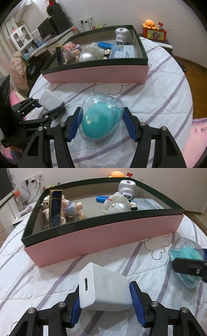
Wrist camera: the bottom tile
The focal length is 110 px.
Which is nearer in depth, the spot at pixel [110, 219] or the spot at pixel [34, 220]?
spot at pixel [110, 219]

For this image, determine the depth of the spot at pixel [133, 175]. I need it in m. A rough figure will do. Digits only.
1.10

Looking at this photo, would you say the spot at pixel [181, 251] is nearer to the camera than the spot at pixel [149, 226]?
Yes

Distance from camera to the spot at pixel [111, 255]: does it exceed 0.1 m?
Yes

Need depth of the spot at pixel [117, 196] from the camera. I need it in m. A rough figure will do. Digits only.
0.18

How far would I have to move to get from the spot at pixel [133, 175] to the spot at pixel [34, 220] in a straight line in m? A rough figure will do. Digits only.
1.44

Give the 3D distance separating the spot at pixel [181, 251] and the spot at pixel [110, 219]. I need it in m. A rough figure will do. Digits only.
0.10

